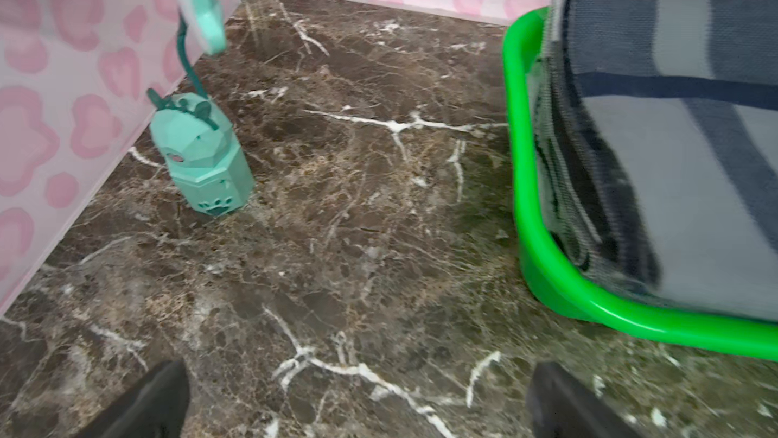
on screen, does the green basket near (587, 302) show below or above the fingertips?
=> above
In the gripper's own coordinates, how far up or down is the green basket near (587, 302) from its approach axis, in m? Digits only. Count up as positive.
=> -0.054
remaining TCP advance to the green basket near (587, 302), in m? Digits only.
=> 0.079
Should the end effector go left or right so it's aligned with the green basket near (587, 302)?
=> right
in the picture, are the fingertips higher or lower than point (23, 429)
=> higher
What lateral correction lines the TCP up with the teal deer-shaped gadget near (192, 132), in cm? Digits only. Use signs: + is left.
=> 12.4
